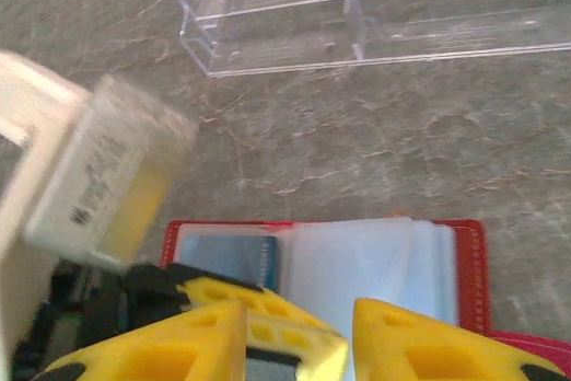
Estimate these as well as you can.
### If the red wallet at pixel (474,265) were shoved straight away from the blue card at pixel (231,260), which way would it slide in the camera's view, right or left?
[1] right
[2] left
1

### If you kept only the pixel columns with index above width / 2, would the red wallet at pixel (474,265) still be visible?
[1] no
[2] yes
2

